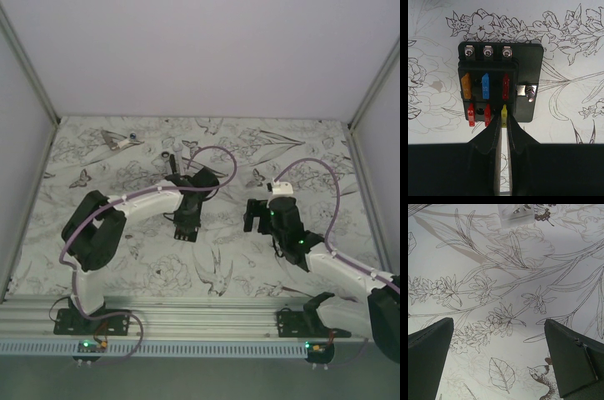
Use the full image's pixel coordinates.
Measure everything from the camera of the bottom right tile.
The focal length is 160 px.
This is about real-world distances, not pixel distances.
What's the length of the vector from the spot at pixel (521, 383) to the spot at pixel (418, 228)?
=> 28.7cm
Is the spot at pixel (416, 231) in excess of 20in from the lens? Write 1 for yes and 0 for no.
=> 0
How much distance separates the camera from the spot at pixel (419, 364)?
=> 8.3cm
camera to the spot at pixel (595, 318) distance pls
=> 21.0cm
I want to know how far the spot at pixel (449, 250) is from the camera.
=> 24.8cm
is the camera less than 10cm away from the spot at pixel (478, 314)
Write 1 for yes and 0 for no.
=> 0
